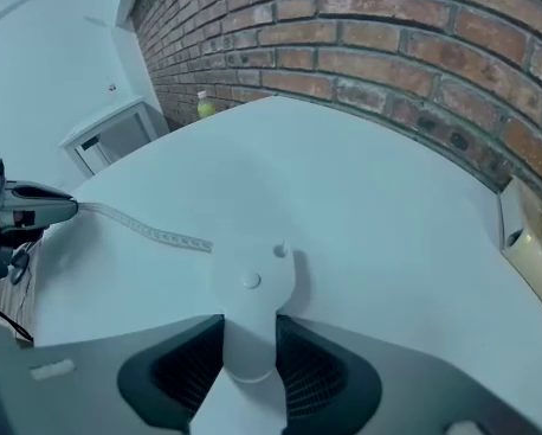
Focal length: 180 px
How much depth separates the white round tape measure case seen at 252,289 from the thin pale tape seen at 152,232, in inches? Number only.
1.8
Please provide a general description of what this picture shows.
The picture shows a gripper holding a white tape measure over a white table, with its tape extended towards a second gripper at the left and a brick wall in the background.
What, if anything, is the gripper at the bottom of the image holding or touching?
The gripper is holding the white, rounded case of a tape measure.
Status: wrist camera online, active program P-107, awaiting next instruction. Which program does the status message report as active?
The active program is P-107.
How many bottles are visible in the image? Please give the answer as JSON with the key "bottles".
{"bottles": 1}
